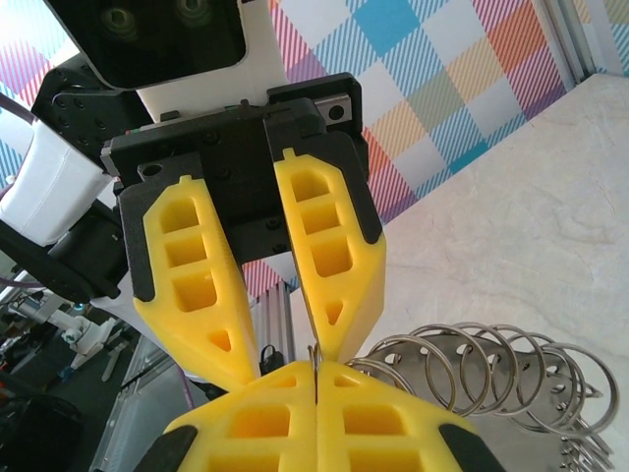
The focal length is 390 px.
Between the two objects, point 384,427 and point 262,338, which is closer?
point 384,427

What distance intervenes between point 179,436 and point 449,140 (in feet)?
2.66

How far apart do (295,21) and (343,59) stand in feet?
0.34

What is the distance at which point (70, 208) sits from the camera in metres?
0.33

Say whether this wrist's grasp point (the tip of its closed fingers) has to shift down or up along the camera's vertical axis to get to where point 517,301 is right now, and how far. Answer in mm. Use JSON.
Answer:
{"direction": "down", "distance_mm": 44}

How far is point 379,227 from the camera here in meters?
0.11

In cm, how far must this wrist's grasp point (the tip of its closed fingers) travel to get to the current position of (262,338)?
71.4

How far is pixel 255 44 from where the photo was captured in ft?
0.43

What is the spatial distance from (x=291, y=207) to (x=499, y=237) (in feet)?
1.74

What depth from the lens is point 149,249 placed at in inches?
4.41

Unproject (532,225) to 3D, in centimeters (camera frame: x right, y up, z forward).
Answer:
(31.3, 1.6, 54.1)

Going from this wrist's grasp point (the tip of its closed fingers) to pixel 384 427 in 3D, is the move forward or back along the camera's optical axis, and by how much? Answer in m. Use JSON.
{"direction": "back", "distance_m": 0.020}

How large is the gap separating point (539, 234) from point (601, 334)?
16.9 cm

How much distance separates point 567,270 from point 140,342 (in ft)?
3.82

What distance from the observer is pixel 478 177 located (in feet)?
2.26

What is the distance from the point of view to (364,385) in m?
0.08

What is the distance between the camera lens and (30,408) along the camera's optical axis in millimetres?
2787

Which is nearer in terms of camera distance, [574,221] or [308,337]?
[574,221]

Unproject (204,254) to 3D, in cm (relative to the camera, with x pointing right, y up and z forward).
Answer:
(-3.2, -0.5, 11.8)

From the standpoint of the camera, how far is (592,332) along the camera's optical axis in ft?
1.30

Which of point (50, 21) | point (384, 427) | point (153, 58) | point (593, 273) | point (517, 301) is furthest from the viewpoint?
point (50, 21)

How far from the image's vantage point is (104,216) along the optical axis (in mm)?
418

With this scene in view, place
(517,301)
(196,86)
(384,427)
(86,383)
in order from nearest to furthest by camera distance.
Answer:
(384,427) < (196,86) < (517,301) < (86,383)

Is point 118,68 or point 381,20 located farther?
point 381,20

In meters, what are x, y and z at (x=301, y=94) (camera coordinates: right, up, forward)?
(-0.003, 0.057, 0.153)

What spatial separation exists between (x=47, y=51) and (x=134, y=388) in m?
0.80

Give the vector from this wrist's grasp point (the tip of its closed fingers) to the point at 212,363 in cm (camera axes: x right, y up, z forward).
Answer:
(-2.6, 0.3, 0.5)
